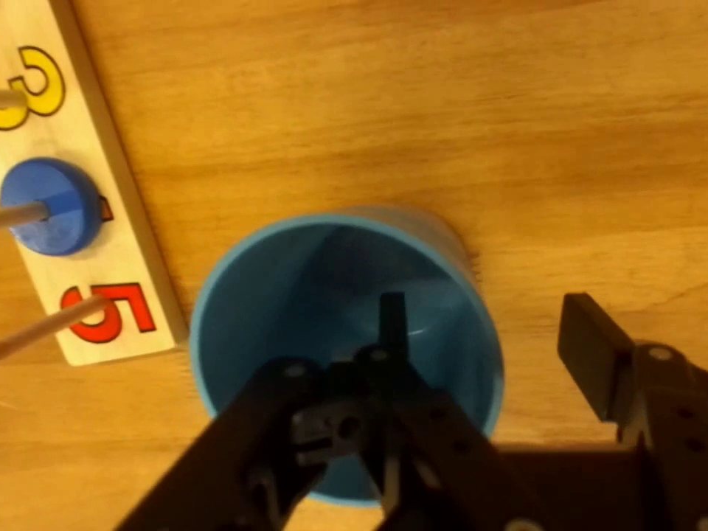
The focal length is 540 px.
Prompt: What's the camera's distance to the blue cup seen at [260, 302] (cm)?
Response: 16.5 centimeters

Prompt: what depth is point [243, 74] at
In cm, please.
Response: 20.4 centimeters

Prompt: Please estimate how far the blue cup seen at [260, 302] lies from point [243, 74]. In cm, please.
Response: 9.2 centimeters

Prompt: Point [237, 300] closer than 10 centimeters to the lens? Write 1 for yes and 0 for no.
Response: 0

